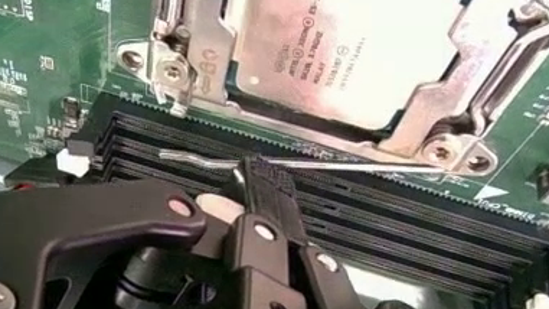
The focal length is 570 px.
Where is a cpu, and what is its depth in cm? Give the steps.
Location: (347, 25)
Edge pixels: (248, 3), (451, 58)
Apparent size = sqrt((451 - 248)**2 + (58 - 3)**2) = 210 px
Physical size ~ 4.4 cm
Depth = focal length * physical size / apparent size = 570 * 4.4 / 210 = 11.9 cm
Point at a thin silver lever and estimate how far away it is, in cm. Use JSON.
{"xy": [355, 166], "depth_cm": 15.6}
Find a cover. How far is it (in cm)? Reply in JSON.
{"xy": [208, 25], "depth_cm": 12.7}
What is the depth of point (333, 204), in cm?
17.1
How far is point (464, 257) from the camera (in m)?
0.172
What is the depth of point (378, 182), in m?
0.162
